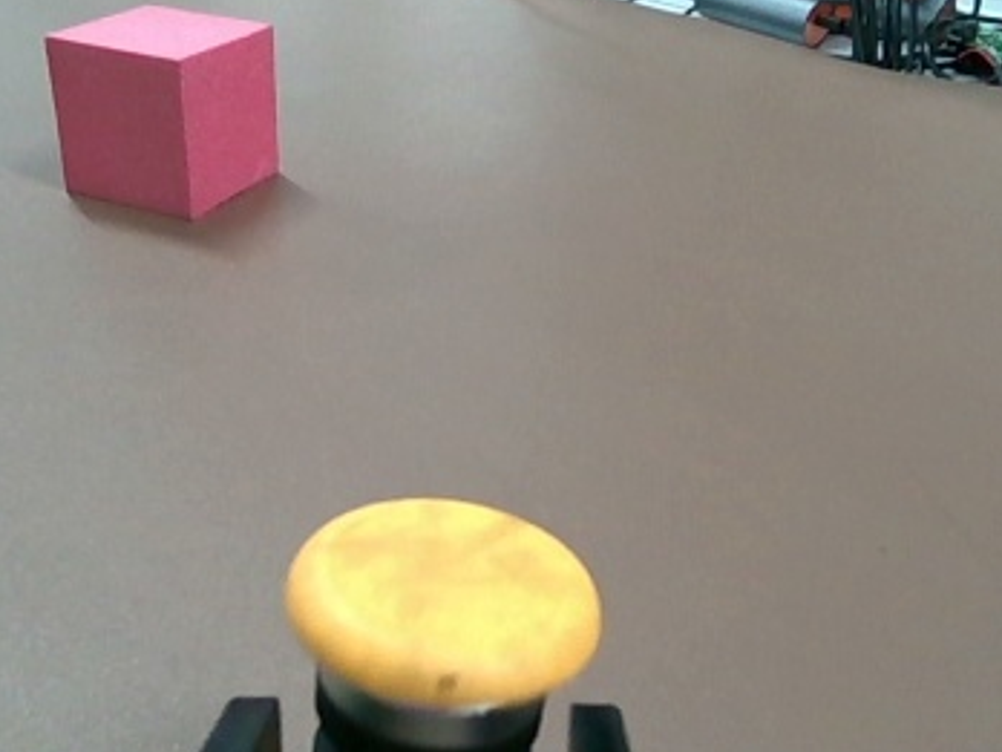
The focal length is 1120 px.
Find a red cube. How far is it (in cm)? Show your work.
Position in the image: (168, 93)
Endpoints: (58, 116), (274, 108)
Span in pixels = √((274 − 58)² + (116 − 108)²) = 216 px
Real span ≈ 7.9 cm
Distance from the camera = focal length × real span / span in pixels = 1120 × 7.9 / 216 = 41.0 cm
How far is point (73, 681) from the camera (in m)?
0.219
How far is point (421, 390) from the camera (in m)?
0.318
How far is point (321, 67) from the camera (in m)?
0.590
